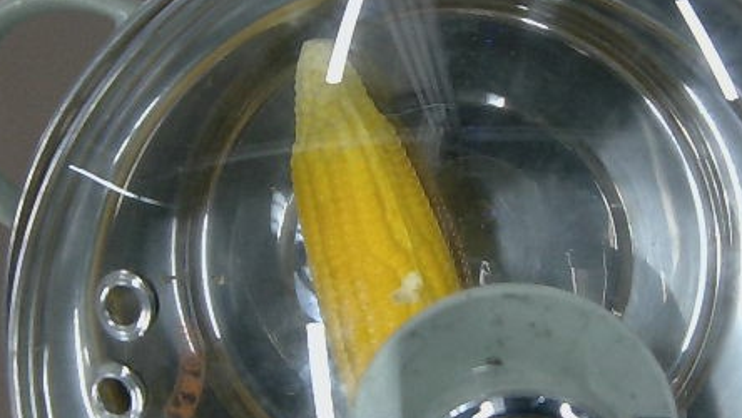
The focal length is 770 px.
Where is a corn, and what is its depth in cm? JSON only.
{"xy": [381, 265], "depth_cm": 24.6}
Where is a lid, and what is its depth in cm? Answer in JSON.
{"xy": [585, 97], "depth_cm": 26.4}
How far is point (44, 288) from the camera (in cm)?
19.8
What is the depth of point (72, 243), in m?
0.204
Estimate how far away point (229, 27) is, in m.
0.205
